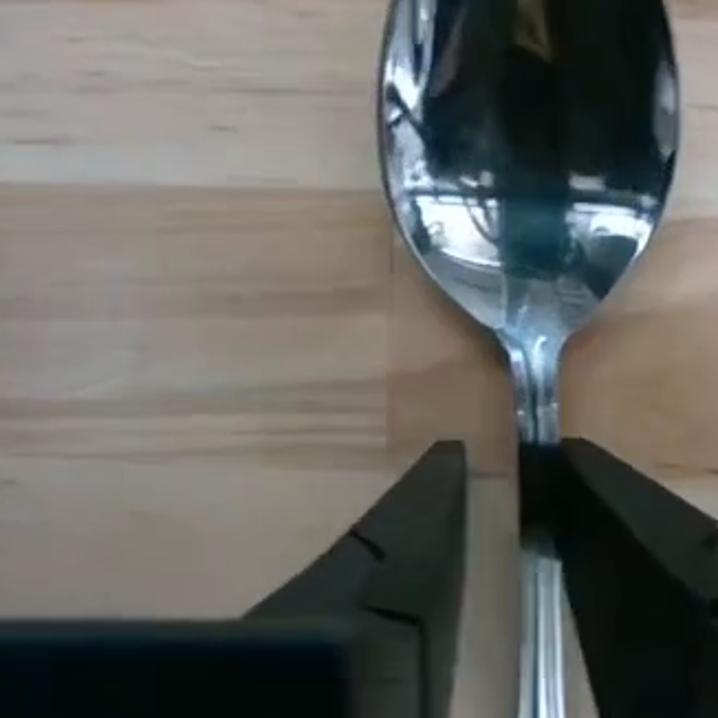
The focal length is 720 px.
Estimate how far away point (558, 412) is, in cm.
10.7
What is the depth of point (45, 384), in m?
0.115
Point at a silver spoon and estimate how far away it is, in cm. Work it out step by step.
Location: (529, 71)
Endpoints: (388, 192), (666, 192)
Apparent size = 666 - 388 = 278 px
Actual size: about 3.6 cm
Distance = focal length * actual size / apparent size = 720 * 3.6 / 278 = 9.3 cm
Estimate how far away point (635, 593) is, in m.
0.071
